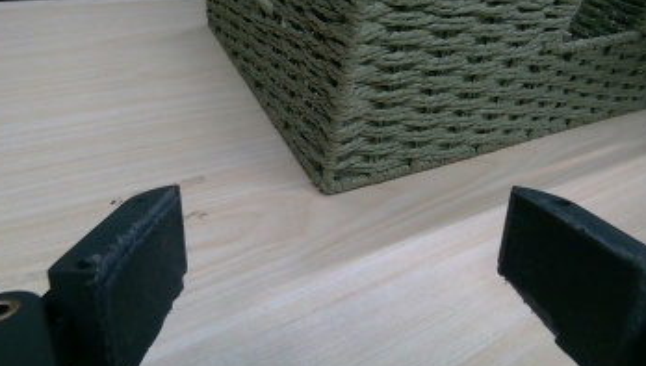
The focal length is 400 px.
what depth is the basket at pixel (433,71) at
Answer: Close to 8.5in.
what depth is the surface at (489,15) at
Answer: Close to 8.3in.
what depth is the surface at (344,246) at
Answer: Close to 8.4in.
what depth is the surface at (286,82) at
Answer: Close to 9.8in.
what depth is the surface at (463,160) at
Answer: Close to 10.9in.
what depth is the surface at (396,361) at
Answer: Close to 6.8in.
